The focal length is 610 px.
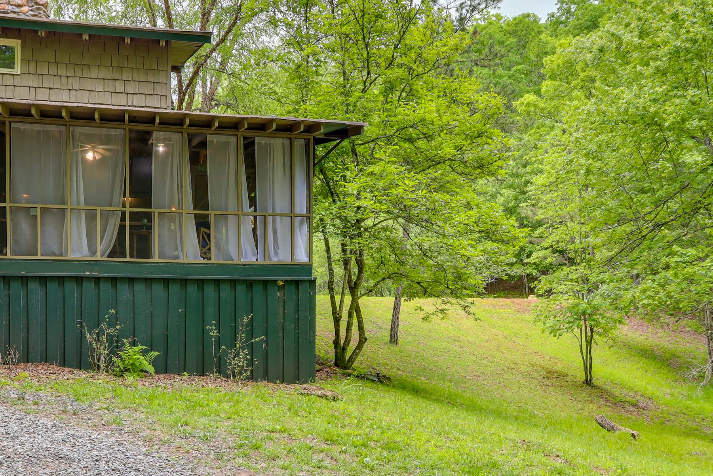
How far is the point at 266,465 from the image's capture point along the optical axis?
518cm

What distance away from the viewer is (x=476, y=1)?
26492mm

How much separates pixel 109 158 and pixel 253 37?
30.0ft

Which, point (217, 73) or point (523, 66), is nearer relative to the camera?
point (217, 73)

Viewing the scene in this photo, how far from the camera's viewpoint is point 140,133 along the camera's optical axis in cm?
1021

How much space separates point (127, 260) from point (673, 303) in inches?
420

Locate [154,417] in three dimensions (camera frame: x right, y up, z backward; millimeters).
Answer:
(-2278, -2011, -6453)

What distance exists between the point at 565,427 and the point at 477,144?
596 centimetres

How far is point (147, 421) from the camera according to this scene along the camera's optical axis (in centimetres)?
622

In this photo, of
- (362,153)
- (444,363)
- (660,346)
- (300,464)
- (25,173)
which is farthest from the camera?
(660,346)

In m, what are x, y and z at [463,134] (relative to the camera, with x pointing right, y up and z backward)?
(2.10, 2.03, -13.07)

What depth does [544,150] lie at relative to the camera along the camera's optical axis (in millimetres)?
20942

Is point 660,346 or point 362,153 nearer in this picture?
point 362,153

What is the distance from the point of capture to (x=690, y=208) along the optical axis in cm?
1343

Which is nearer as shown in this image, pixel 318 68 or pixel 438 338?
pixel 318 68

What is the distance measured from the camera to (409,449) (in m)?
6.32

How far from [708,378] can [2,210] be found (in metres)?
14.6

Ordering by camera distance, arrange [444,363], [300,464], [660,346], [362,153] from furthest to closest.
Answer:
[660,346]
[444,363]
[362,153]
[300,464]

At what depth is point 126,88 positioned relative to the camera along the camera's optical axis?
42.1ft

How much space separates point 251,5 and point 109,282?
10.2m

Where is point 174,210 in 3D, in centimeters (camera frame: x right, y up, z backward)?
(-308, 42, -1002)

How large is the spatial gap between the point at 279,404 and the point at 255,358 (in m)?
2.11

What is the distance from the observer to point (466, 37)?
13431 millimetres
